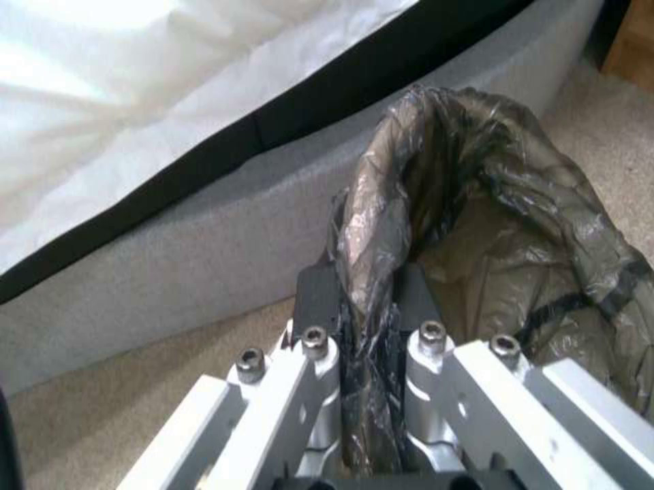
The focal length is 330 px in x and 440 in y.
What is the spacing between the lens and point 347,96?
0.41 metres

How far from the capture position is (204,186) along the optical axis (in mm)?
392

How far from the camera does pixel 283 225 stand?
0.44 m

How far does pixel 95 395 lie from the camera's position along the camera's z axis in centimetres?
50.4

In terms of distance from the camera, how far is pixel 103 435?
0.48 meters

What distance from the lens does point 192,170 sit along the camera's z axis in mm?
363

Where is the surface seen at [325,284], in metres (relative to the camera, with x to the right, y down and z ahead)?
(0.000, 0.009, 0.116)

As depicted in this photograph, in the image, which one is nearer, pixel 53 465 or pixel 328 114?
pixel 328 114

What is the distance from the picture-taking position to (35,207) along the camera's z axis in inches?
10.24

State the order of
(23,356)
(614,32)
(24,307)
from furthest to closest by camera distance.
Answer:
(614,32), (23,356), (24,307)

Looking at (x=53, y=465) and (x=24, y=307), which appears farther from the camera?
(x=53, y=465)

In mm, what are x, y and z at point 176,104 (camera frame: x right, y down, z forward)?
(-121, -88, 272)

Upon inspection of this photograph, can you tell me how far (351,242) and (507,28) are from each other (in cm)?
49.3

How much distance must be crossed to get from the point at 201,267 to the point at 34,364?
28.2cm

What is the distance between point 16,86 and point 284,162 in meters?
0.25

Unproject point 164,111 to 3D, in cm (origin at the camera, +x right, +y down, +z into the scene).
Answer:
(-13.0, -8.3, 27.0)

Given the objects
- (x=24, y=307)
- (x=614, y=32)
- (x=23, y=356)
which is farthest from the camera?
(x=614, y=32)

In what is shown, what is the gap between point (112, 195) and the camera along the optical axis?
285mm

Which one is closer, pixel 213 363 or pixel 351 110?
pixel 351 110

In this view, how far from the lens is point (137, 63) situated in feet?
0.76

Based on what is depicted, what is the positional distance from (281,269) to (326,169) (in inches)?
5.57

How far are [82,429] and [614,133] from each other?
3.128 ft
